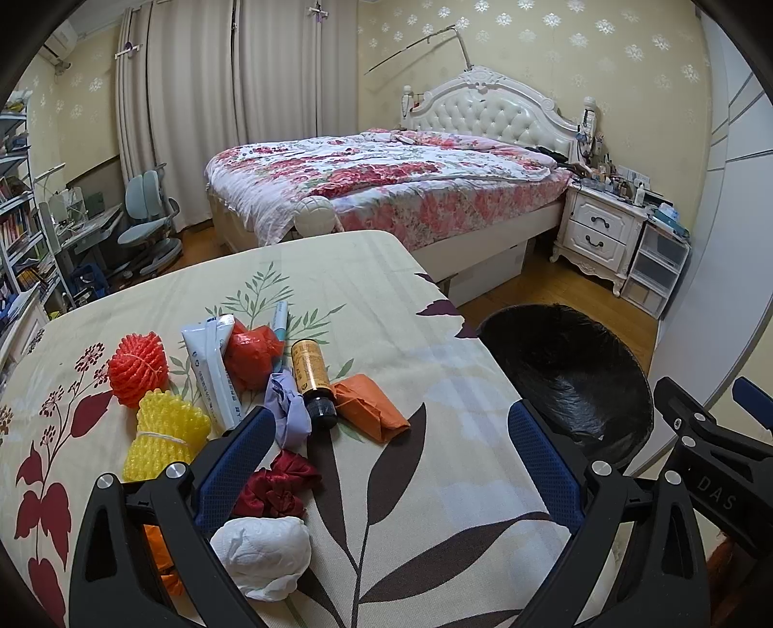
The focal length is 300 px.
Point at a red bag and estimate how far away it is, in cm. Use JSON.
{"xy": [250, 351], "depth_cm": 19.4}
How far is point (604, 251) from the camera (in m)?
1.384
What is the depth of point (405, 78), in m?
2.288
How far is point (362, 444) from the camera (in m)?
0.179
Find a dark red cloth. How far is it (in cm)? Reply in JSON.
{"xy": [266, 493], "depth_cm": 13.0}
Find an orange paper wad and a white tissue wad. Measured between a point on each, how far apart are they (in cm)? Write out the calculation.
Orange paper wad: at (363, 404), depth ≈ 18.1 cm
White tissue wad: at (264, 554), depth ≈ 9.3 cm
Offset across the image ≈ 6.5 cm
Depth offset = 18.1 - 9.3 = 8.8 cm
Distance = √(offset across the image² + depth offset²) = √(6.5² + 8.8²) = 10.9 cm
